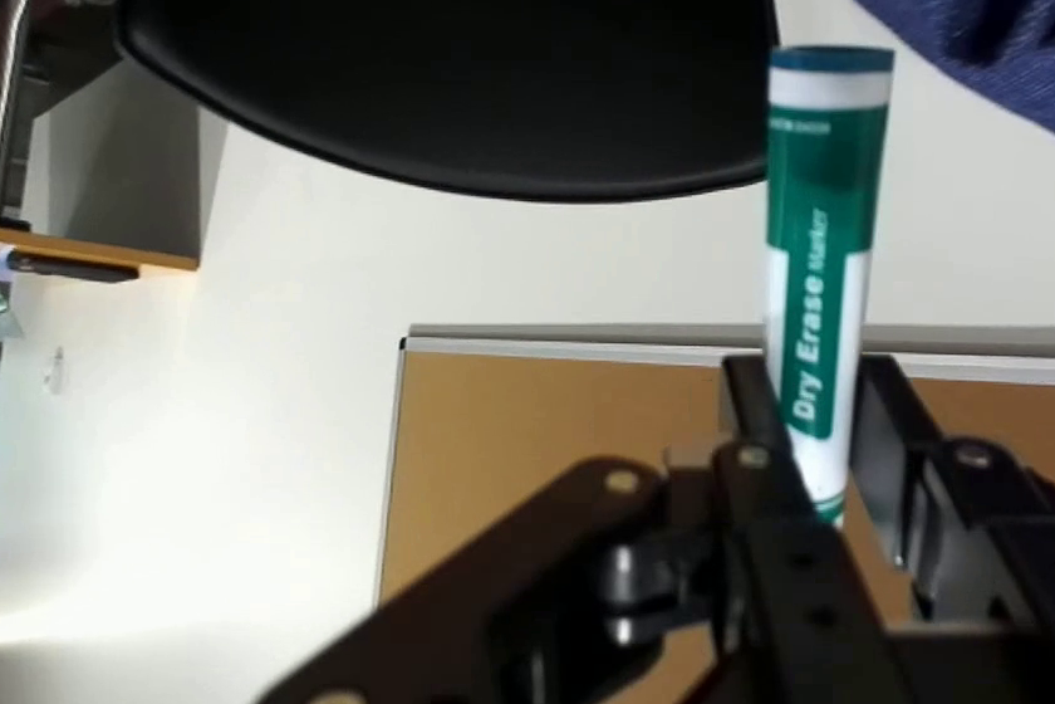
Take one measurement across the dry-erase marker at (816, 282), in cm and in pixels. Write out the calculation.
Actual span: about 1.6 cm
Edge pixels: (767, 278), (867, 288)
Apparent span = sqrt((867 - 767)^2 + (288 - 278)^2) = 100 px
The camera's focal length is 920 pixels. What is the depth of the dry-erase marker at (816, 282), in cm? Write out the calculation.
Distance from the camera = focal length * actual span / apparent span = 920 * 1.6 / 100 = 14.7 cm
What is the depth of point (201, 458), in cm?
182.4
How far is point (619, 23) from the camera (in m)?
0.711
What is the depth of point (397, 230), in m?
1.374
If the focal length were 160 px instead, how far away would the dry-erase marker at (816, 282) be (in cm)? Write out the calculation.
Distance from the camera = focal length * actual span / apparent span = 160 * 1.6 / 100 = 2.6 cm
